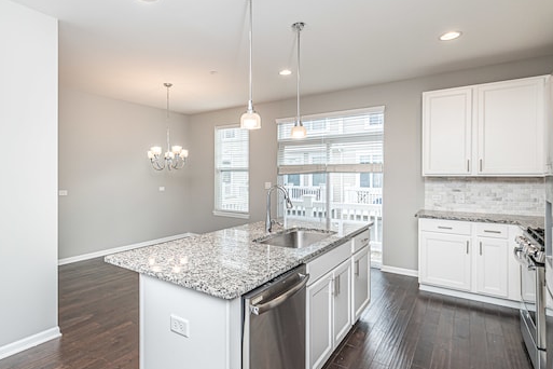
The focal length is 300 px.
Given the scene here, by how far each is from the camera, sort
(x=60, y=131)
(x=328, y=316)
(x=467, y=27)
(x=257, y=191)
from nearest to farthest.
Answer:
(x=328, y=316), (x=467, y=27), (x=60, y=131), (x=257, y=191)

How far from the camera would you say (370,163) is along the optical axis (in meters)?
4.65

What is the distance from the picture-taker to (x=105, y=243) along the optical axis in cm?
496

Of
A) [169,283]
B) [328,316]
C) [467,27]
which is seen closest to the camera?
[169,283]

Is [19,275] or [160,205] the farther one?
[160,205]

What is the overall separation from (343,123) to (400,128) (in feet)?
2.78

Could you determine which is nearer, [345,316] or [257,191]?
[345,316]

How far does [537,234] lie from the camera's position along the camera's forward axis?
247 cm

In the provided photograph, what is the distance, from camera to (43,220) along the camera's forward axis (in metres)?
2.39

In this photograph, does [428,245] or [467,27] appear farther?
[428,245]

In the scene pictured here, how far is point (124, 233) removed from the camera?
5.27 meters

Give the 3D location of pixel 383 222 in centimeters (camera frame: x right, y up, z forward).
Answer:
(155, -56, 461)

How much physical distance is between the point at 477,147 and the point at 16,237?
4.68 metres

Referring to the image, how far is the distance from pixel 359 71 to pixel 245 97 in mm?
2037

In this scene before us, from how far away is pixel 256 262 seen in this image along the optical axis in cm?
171

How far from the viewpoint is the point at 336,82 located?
174 inches

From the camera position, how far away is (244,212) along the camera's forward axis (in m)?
5.92

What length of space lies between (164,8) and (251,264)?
2.11m

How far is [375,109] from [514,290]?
8.82ft

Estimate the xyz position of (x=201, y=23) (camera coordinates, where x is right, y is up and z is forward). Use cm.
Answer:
(-67, 142, 257)

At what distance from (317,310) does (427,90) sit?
11.4ft

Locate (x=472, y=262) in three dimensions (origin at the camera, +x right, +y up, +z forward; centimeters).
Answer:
(217, -87, 360)

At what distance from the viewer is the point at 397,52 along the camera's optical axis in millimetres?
3367
